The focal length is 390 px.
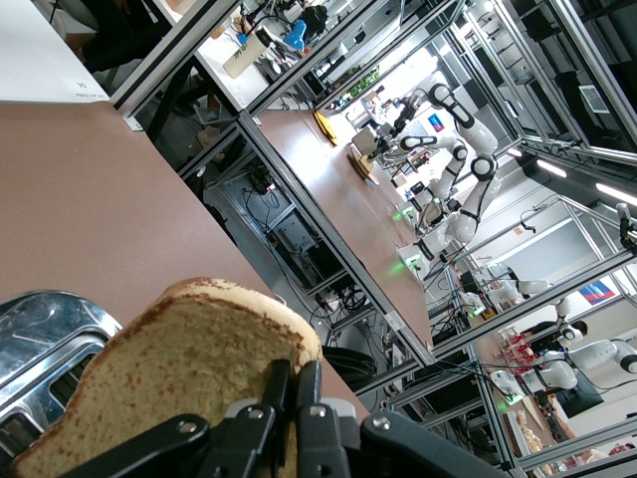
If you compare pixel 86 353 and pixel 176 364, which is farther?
pixel 86 353

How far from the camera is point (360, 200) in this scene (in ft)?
6.72

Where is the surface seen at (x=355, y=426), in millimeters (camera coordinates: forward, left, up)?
(117, -11, -57)

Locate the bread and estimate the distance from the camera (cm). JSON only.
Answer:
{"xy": [169, 373], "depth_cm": 15.4}

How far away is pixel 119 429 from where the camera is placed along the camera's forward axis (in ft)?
0.51

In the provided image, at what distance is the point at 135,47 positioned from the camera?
1.55 m

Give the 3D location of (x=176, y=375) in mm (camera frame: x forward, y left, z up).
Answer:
(154, 58, -54)

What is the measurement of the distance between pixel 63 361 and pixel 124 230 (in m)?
0.38

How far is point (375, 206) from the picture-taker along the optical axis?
7.498ft

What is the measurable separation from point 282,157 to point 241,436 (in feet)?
4.38

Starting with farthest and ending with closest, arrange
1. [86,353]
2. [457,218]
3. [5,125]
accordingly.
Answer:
[457,218], [5,125], [86,353]

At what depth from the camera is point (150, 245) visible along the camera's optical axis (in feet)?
1.96

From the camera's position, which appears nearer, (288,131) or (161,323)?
(161,323)

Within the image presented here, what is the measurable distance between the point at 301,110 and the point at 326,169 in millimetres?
490

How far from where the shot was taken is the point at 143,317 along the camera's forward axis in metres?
0.15

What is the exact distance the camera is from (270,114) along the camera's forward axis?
5.213 ft

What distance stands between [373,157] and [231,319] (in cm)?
278.4

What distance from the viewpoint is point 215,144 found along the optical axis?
1.45 metres
